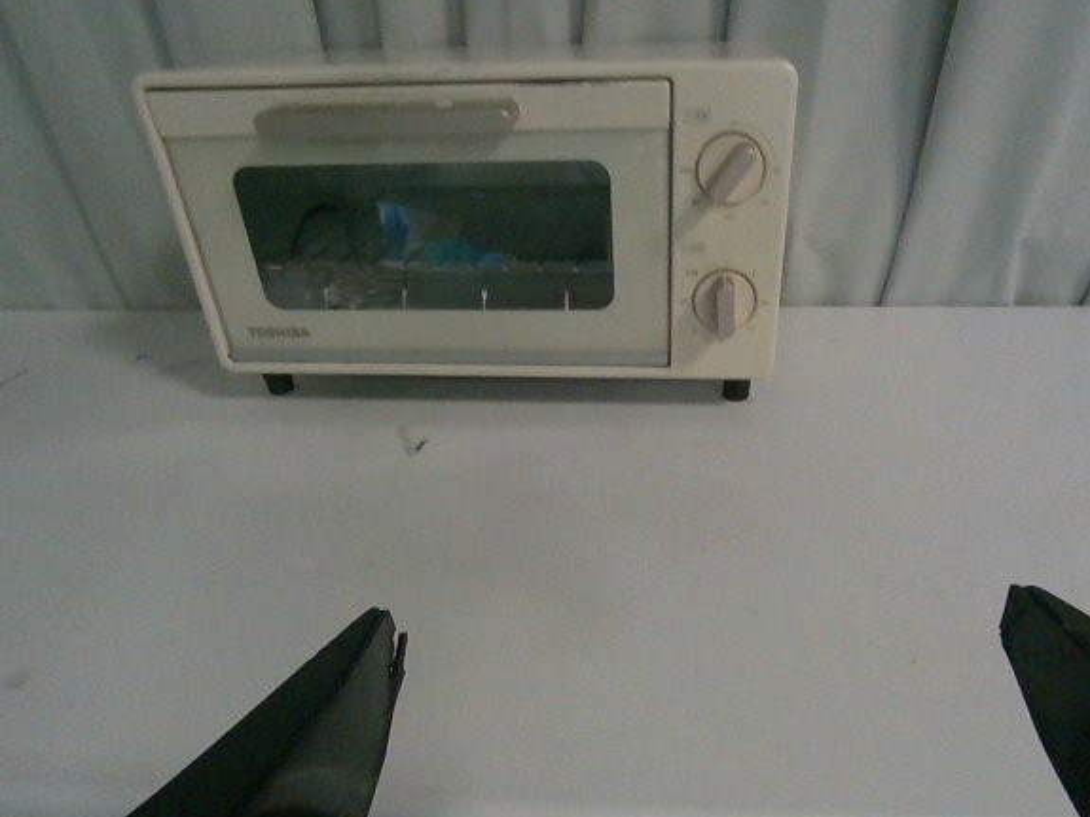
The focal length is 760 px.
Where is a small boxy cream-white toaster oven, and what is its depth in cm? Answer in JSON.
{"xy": [323, 256], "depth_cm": 49.7}
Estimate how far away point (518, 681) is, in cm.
35.8
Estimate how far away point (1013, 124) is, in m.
0.56
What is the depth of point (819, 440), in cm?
53.6
